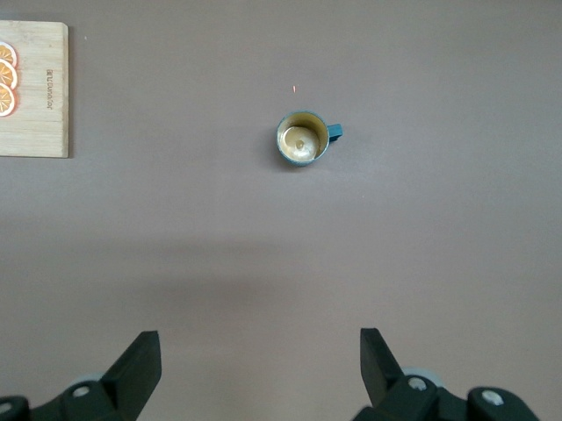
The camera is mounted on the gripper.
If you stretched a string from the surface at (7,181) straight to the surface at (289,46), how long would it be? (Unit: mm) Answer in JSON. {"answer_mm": 581}
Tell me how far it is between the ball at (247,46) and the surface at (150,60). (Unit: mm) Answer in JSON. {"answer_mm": null}
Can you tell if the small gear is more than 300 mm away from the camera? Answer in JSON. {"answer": null}
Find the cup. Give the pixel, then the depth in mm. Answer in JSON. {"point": [303, 139], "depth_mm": 603}
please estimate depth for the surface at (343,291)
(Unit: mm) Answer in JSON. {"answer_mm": 628}
